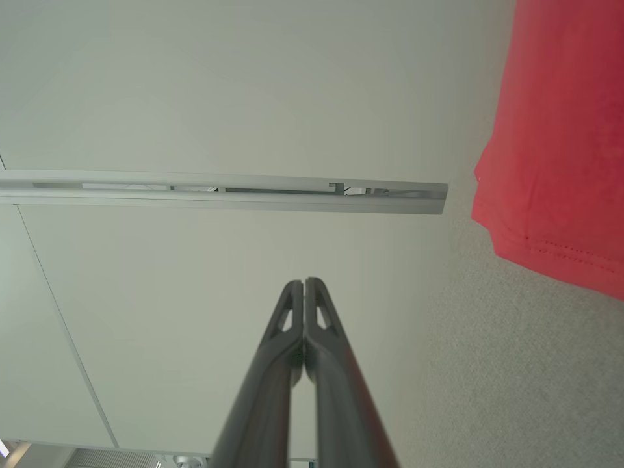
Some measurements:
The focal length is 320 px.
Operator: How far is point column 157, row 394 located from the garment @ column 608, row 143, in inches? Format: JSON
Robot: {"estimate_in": 49.7}
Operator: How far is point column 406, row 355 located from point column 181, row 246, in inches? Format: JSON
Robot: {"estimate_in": 27.0}
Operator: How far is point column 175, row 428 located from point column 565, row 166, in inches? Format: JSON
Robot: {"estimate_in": 53.8}
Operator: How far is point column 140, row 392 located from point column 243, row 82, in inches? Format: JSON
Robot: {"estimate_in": 40.7}
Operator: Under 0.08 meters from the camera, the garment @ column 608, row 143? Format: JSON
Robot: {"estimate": false}
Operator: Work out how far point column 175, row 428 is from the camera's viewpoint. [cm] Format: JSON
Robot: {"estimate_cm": 110.4}
